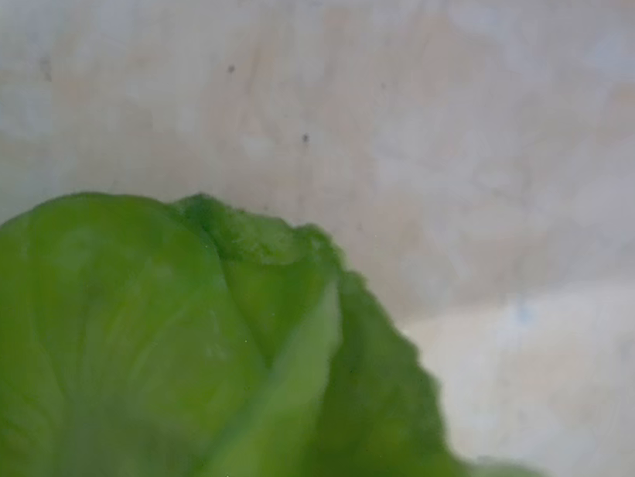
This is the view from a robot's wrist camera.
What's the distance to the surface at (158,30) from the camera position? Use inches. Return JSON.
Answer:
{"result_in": 3.9}
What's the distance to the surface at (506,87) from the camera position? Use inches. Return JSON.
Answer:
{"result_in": 4.4}
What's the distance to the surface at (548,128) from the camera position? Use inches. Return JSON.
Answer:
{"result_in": 4.5}
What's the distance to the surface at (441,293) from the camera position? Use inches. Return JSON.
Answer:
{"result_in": 4.9}
